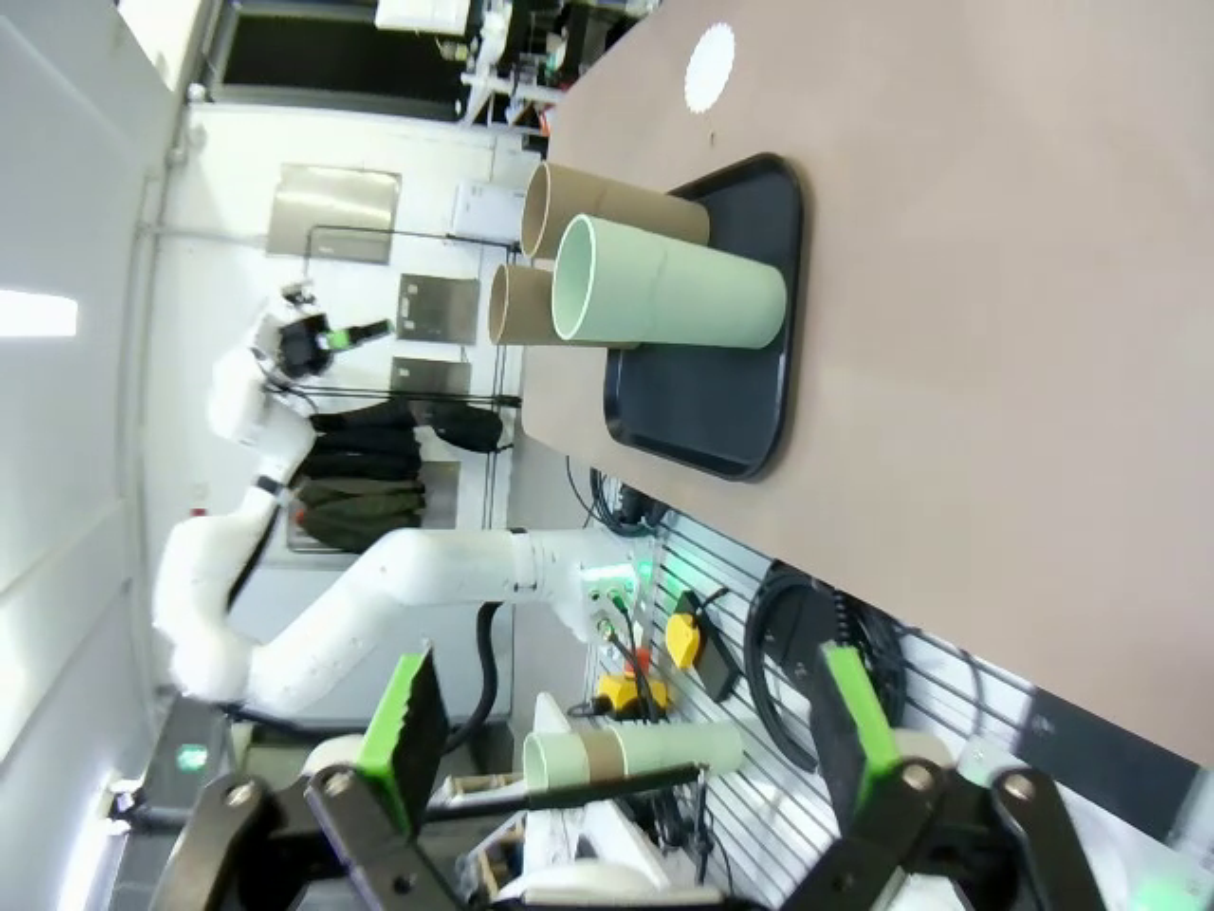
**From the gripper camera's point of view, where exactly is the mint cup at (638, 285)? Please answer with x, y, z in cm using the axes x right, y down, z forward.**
[2.0, -12.3, 43.8]

